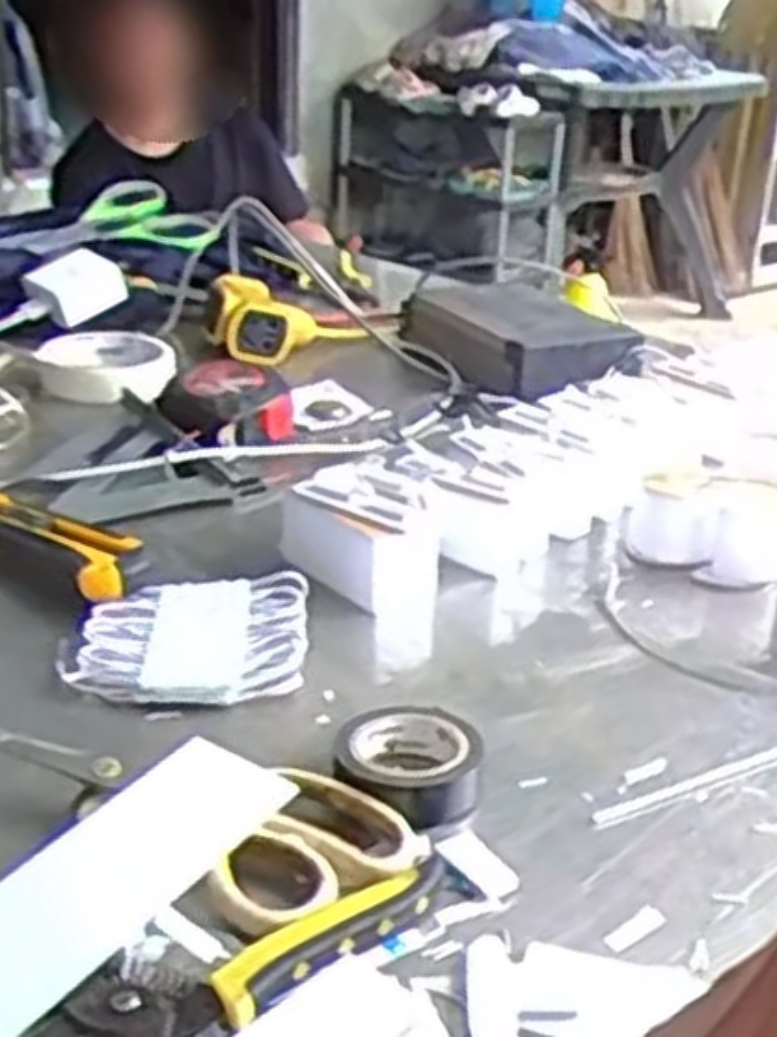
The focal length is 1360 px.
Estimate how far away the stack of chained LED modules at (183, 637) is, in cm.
63.5
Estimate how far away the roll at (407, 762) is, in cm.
55.3
